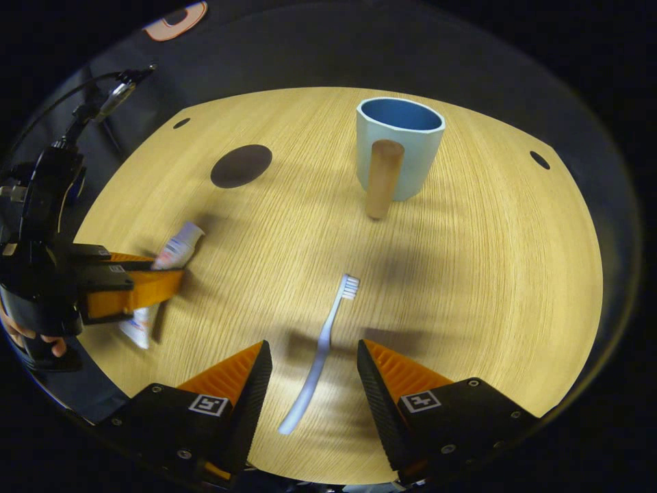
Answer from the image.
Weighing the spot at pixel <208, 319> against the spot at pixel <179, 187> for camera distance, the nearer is the spot at pixel <208, 319>.
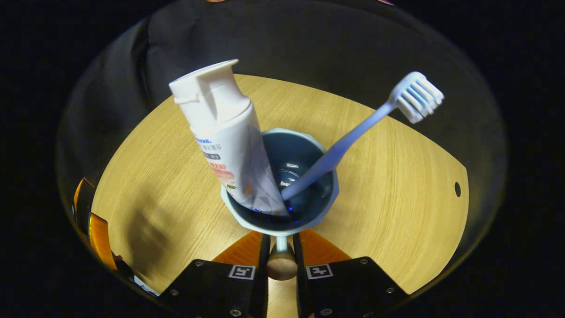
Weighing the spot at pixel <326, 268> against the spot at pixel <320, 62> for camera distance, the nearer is the spot at pixel <326, 268>.
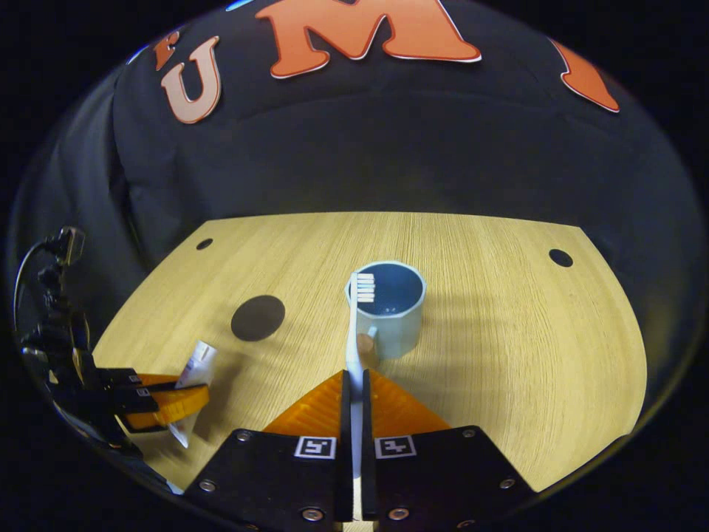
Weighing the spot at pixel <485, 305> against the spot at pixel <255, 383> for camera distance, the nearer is the spot at pixel <255, 383>.
